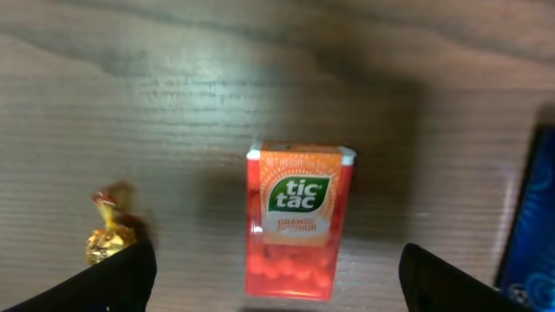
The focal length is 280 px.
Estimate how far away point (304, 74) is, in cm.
10.4
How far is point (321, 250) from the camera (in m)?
0.113
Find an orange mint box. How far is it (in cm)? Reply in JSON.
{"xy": [299, 173], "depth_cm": 10.4}
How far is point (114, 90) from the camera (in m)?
0.107
